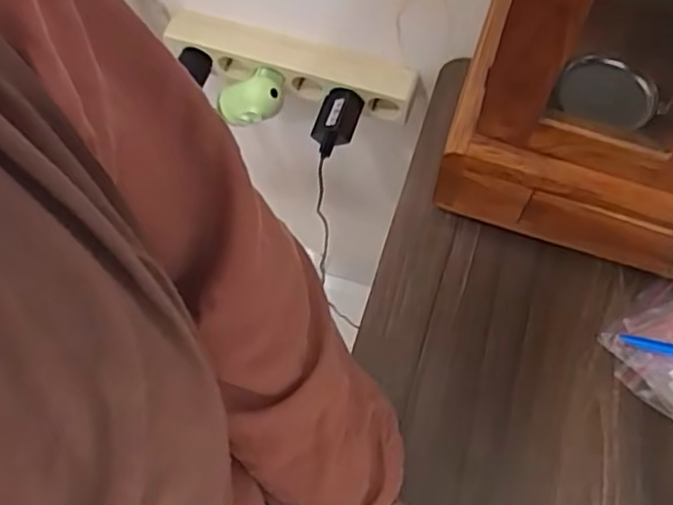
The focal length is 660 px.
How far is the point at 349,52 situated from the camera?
72.8cm

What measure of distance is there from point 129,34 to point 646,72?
0.393 m

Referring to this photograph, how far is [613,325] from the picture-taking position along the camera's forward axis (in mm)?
552

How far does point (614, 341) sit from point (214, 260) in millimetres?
376

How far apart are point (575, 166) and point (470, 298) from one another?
146mm

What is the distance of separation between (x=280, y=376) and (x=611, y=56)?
35.1cm

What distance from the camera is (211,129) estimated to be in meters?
0.283

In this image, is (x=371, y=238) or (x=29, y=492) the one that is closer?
(x=29, y=492)

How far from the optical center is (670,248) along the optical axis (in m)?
0.494

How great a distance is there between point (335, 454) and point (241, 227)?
0.156 metres

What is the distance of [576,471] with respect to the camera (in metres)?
0.515

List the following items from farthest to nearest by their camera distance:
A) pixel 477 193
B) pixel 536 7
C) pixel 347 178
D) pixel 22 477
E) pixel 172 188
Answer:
1. pixel 347 178
2. pixel 477 193
3. pixel 536 7
4. pixel 172 188
5. pixel 22 477

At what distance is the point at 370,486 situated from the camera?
0.412m

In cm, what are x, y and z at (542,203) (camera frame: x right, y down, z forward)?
(15.8, -3.9, 51.0)

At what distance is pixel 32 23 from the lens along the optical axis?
0.187 metres

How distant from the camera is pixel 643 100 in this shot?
0.480 meters

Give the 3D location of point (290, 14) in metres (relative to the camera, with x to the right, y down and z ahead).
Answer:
(-0.050, -0.258, 0.698)

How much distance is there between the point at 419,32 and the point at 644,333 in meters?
0.354

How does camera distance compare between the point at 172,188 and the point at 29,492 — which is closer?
the point at 29,492

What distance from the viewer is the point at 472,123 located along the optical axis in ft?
1.636

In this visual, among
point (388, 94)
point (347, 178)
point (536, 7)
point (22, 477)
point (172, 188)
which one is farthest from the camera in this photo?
point (347, 178)

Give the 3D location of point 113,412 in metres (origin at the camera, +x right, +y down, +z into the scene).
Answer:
(-0.055, 0.039, 0.169)

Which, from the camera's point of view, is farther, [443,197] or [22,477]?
[443,197]
